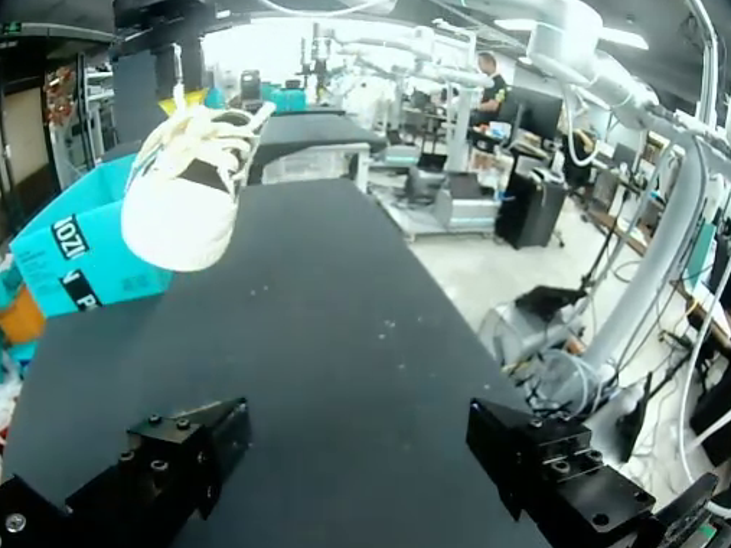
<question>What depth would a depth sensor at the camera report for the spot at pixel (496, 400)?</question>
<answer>The camera sees the spot at pixel (496, 400) at a depth of 0.292 m.</answer>
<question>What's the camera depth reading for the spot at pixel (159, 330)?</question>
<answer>The depth of the spot at pixel (159, 330) is 0.330 m.</answer>
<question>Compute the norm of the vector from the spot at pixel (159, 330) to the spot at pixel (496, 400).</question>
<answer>Measured in 3D, the distance from the spot at pixel (159, 330) to the spot at pixel (496, 400) is 0.423 m.</answer>
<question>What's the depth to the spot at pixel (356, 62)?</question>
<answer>The camera's distance to the spot at pixel (356, 62) comes out to 1.950 m.</answer>
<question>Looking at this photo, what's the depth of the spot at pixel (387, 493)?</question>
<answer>From the viewpoint of this photo, the spot at pixel (387, 493) is 0.209 m away.</answer>
